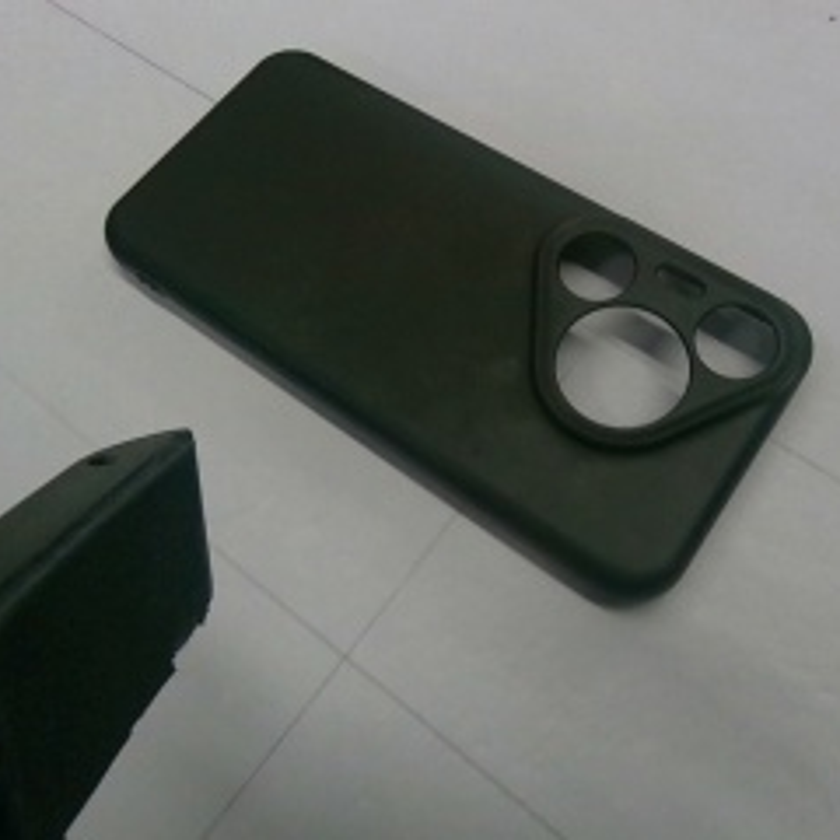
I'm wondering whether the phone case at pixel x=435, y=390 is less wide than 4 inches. yes
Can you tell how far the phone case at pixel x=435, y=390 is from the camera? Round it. 0.17 metres.
